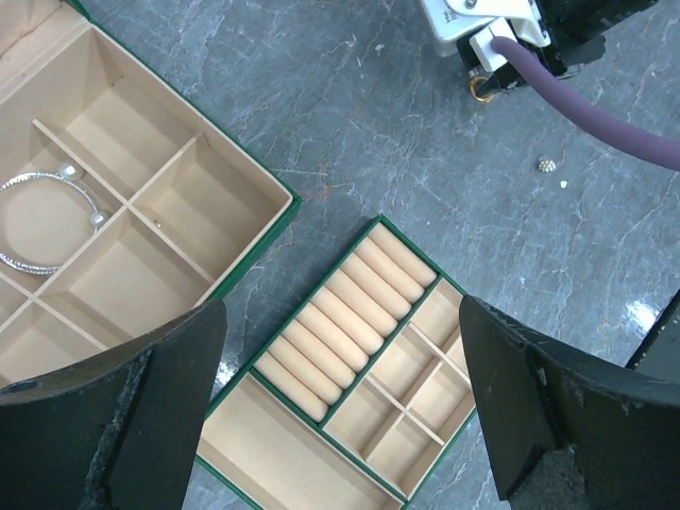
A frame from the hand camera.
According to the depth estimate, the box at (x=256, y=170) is 27.2cm from the camera.
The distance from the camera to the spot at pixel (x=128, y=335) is 29.2cm.
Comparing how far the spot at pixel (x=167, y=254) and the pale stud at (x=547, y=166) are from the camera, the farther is the pale stud at (x=547, y=166).
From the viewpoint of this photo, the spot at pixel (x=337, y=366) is 30.2cm away.
